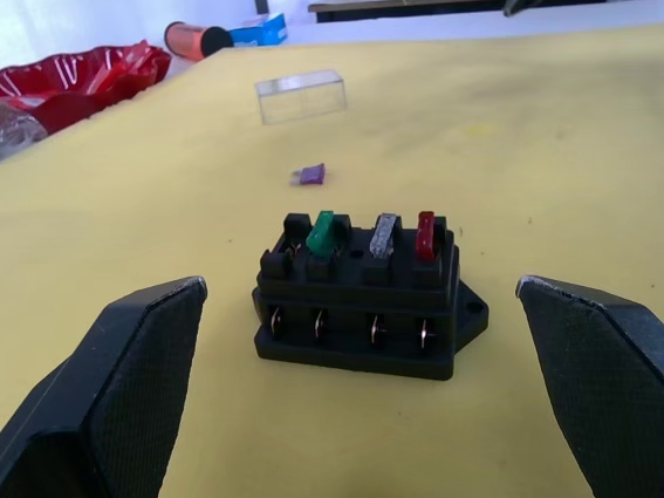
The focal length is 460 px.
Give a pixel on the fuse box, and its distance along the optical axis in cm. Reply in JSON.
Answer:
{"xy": [360, 313], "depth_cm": 14.6}

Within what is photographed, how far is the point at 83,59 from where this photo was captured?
1.889 ft

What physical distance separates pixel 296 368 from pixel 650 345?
0.340ft

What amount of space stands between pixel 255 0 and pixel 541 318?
4.379ft

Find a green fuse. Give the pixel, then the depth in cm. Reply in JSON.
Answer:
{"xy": [322, 233], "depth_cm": 14.9}

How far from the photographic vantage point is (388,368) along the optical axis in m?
0.144

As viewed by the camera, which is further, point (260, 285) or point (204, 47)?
point (204, 47)

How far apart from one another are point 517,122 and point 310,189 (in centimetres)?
13.6

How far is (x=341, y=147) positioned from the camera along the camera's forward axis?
0.296 m

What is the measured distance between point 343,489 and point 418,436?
0.081 feet

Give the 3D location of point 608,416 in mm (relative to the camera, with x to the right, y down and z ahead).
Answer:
(43, 26, 73)

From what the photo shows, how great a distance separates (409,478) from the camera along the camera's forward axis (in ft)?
0.370

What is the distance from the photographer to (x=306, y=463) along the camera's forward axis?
0.118m

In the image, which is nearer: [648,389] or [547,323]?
[648,389]

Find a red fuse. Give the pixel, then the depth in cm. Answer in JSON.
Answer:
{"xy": [425, 236], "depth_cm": 14.0}

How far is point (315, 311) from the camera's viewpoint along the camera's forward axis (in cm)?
15.1

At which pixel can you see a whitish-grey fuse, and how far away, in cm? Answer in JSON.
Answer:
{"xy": [384, 236], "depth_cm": 14.6}

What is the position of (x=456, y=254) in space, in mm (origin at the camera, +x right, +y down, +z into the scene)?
(41, 2, 157)

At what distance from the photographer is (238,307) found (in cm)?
17.8

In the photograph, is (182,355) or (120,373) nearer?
(120,373)

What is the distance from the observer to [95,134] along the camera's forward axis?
392mm
